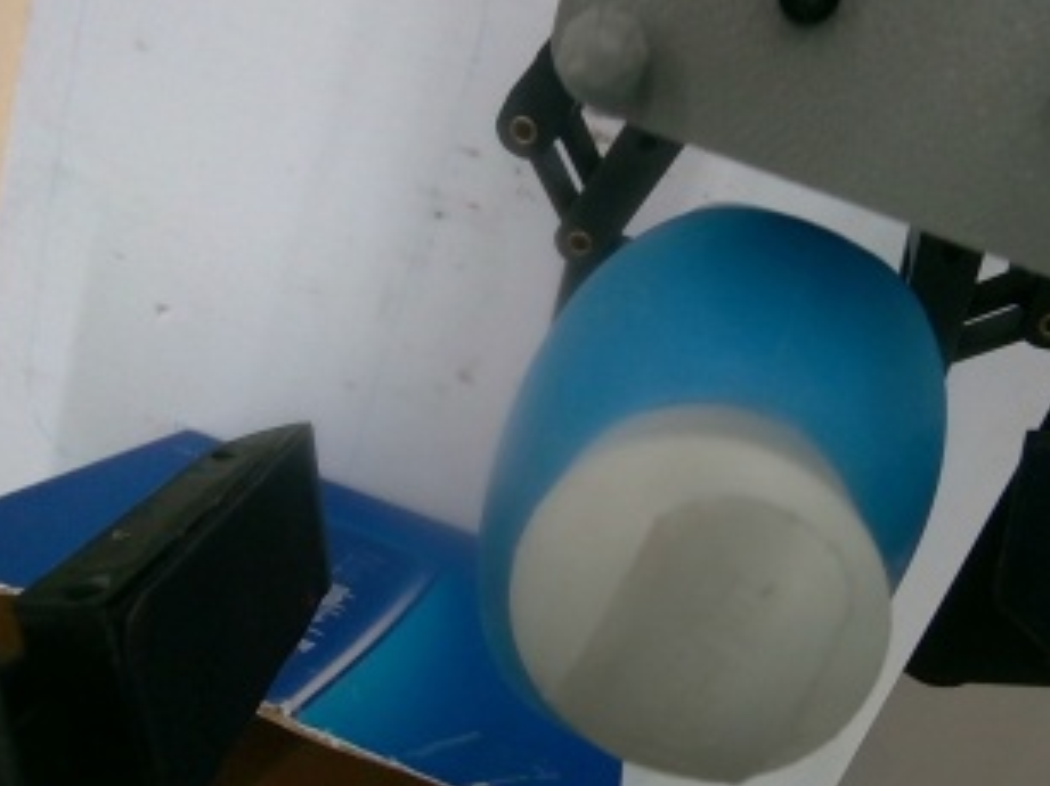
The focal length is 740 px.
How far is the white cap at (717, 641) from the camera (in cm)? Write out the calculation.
Physical size: about 2.6 cm
Endpoints: (613, 432), (778, 763)
Apparent size = sqrt((778 - 613)^2 + (763 - 432)^2) = 370 px
Depth = focal length * physical size / apparent size = 740 * 2.6 / 370 = 5.2 cm
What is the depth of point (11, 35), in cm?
35.2
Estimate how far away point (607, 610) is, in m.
0.052
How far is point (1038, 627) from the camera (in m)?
0.101
